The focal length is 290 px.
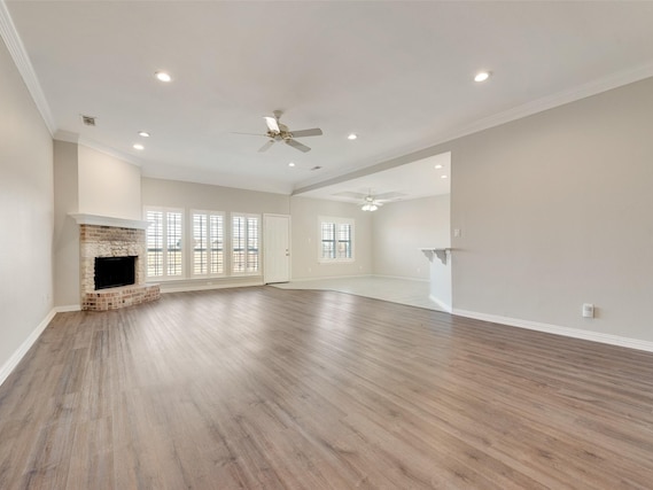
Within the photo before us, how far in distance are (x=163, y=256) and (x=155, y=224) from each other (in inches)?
32.5

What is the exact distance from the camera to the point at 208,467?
147 cm

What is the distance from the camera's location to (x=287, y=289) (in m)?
7.96

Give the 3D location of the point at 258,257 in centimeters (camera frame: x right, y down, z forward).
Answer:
(-209, 39, 884)

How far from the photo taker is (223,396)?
218 cm

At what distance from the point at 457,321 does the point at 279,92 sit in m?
4.11

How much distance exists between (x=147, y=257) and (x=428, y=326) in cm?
642

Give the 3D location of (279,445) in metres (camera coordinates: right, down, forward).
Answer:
(-0.27, 1.15, 1.66)

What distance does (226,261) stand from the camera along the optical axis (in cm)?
818

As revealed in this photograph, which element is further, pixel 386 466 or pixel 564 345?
pixel 564 345

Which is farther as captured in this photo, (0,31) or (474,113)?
(474,113)

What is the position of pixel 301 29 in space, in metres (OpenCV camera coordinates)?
(-0.23, -1.94, 2.61)

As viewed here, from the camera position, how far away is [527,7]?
8.13ft

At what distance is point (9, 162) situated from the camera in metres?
2.66

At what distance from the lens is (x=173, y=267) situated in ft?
24.0

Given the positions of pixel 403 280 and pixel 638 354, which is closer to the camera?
pixel 638 354

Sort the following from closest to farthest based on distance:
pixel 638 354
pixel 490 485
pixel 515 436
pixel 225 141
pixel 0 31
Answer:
pixel 490 485, pixel 515 436, pixel 0 31, pixel 638 354, pixel 225 141

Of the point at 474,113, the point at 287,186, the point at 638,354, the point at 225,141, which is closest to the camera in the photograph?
the point at 638,354

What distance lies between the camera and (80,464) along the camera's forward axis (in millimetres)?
1459

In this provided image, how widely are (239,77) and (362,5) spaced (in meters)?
1.61

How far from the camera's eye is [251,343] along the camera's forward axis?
3407 millimetres

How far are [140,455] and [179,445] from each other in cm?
19

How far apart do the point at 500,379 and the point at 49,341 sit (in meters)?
4.93
